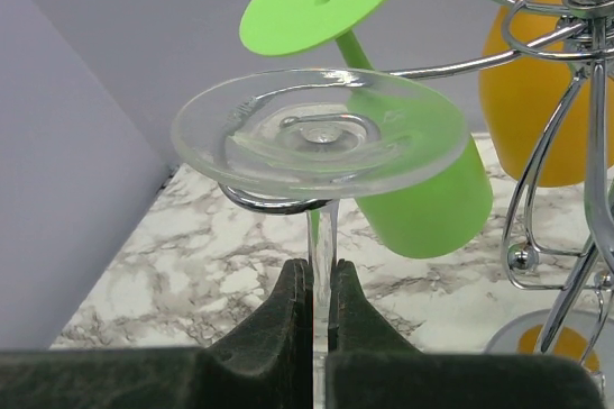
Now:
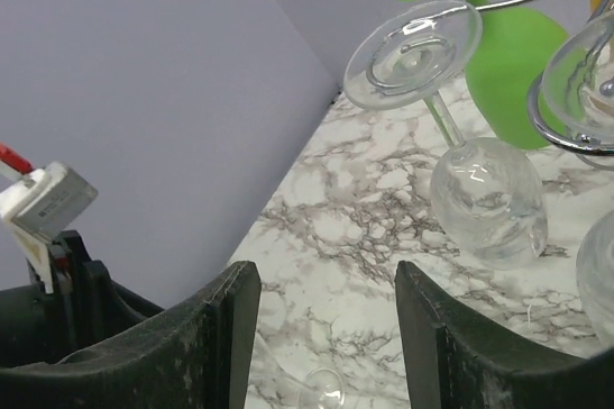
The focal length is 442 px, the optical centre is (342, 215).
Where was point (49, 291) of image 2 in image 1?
moved
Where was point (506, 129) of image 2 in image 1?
[393, 234]
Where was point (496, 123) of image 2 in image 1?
[380, 225]
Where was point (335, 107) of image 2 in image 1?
[165, 192]
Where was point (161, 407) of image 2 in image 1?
on the gripper
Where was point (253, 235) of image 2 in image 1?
hidden
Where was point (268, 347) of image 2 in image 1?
out of view
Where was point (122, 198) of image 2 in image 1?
out of view
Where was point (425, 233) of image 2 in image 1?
hidden
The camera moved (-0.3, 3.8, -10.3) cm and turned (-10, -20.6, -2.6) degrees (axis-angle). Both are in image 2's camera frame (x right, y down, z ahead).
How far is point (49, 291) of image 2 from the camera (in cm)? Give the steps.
Same point in image 1: it moved, so can't triangulate
Depth by eye ≈ 26.7 cm
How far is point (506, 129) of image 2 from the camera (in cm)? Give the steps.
Same point in image 1: (393, 234)
Lens distortion: small
With the camera's turn undone = (393, 234) rotated by (10, 20.6, 2.6) degrees = (571, 160)
Disparity in x = 571 − 506 = 65 px
Pixels from centre = 571 − 342 = 229 px
Depth = (focal length × move right − pixels from centre × move ahead) / disparity = (442 × (-0.3) − 229 × (-10.3)) / 65 = (-132.6 − (-2358.7)) / 65 = 2226.1 / 65 = 34.2 cm
